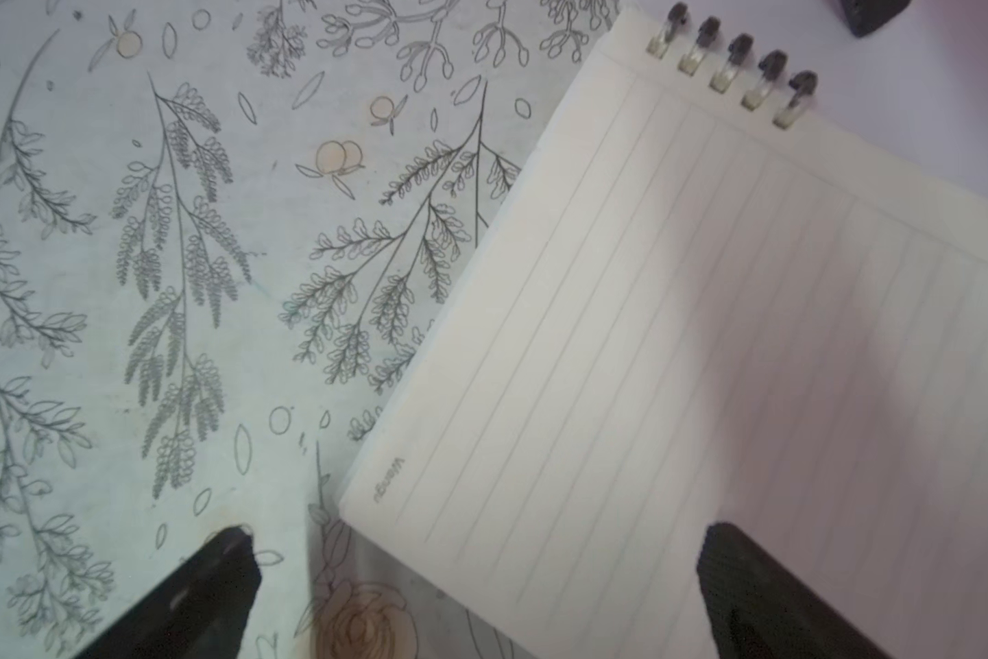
Horizontally speaking, is the white notebook at (750, 328) right of the tool tip? Reply YES or NO.
=> YES
Looking at this wrist-camera photo, should the end effector go up or down to be pointed right at the white notebook at (750, 328)?
=> up
Determine if the end effector, advanced 2 centimetres along its pointing direction, would still be short of the white notebook at (750, 328). Reply YES or NO.
=> YES
